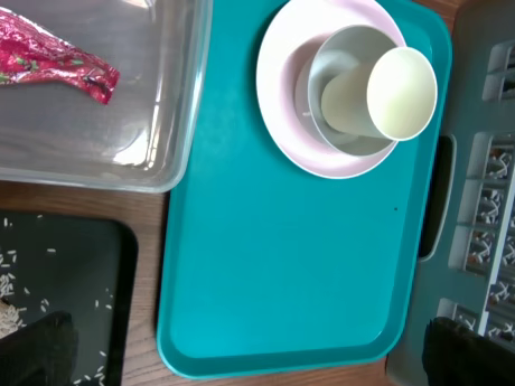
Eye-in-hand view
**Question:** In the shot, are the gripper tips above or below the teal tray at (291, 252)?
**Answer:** below

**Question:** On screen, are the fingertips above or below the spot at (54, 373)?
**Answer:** above

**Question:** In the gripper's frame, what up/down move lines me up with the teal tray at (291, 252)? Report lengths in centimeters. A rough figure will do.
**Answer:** down by 15

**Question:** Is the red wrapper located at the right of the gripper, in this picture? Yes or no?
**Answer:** no

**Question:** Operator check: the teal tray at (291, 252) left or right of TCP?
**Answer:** right

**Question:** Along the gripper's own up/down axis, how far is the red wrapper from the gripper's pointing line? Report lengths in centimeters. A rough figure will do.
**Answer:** up by 6

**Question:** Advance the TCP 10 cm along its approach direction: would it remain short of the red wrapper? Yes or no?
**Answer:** yes

